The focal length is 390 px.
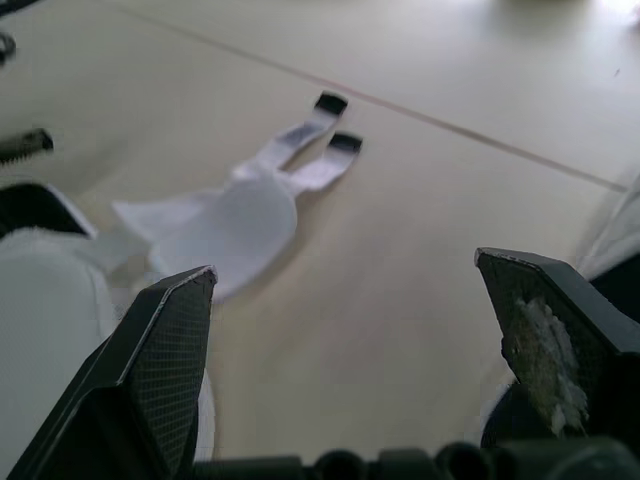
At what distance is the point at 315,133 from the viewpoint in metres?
0.301

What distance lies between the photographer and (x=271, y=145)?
0.294 meters

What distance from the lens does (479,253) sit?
0.104 meters

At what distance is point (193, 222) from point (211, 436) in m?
0.128

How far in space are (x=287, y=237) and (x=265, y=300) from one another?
41 mm

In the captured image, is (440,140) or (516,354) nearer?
(516,354)

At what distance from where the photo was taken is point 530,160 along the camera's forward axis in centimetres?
27.2

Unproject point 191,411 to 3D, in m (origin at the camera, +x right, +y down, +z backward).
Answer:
(-0.027, 0.036, -0.083)

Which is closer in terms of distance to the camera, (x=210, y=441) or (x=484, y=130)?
(x=210, y=441)

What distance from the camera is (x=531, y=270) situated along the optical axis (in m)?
0.077

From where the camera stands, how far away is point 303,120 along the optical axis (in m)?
0.313

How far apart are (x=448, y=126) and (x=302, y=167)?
0.119 meters

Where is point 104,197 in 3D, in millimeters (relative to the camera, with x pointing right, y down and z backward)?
(-156, -32, -281)

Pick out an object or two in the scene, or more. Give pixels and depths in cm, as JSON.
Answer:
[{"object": "loose straps", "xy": [291, 150], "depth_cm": 29.2}]

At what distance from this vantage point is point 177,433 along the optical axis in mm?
73

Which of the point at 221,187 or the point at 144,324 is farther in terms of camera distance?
the point at 221,187

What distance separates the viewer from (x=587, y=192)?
0.249 m

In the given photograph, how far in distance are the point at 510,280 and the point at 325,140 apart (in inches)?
9.20
